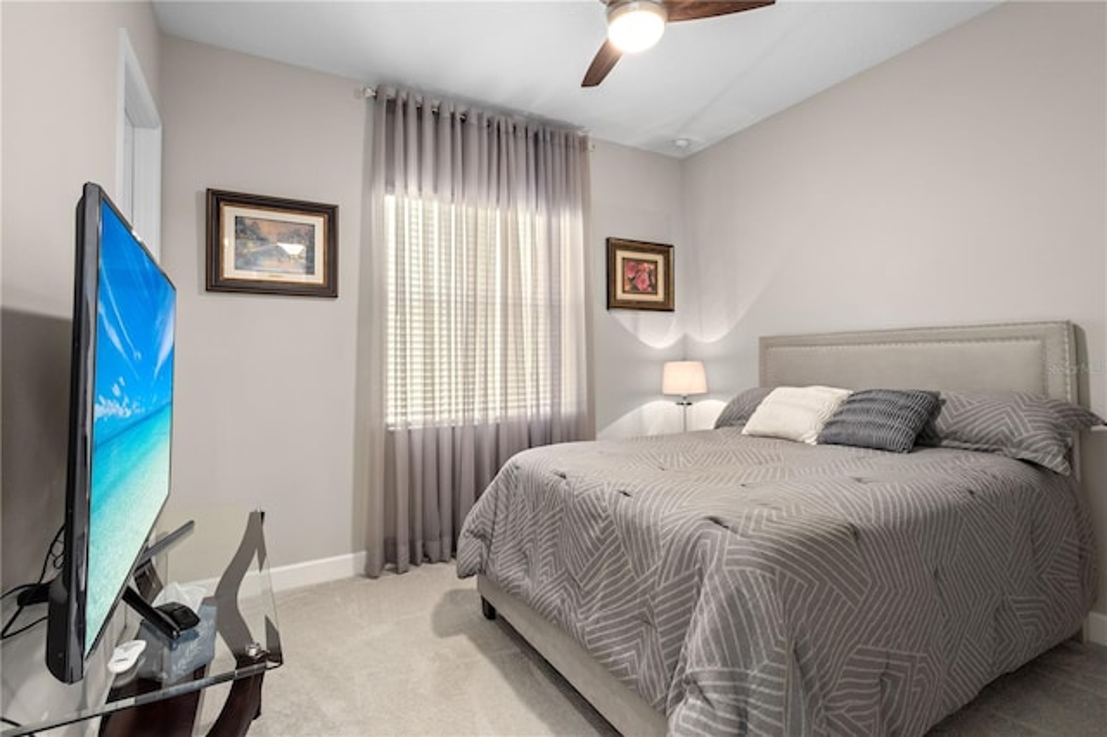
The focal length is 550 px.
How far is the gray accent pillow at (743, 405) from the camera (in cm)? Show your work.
Opposite edges: (714, 428), (772, 388)
Real size ≈ 40.1 cm
Size in the image = sqrt((772 - 714)^2 + (428 - 388)^2) = 70 px
Depth = focal length * real size / size in the image = 550 * 40.1 / 70 = 315.1 cm
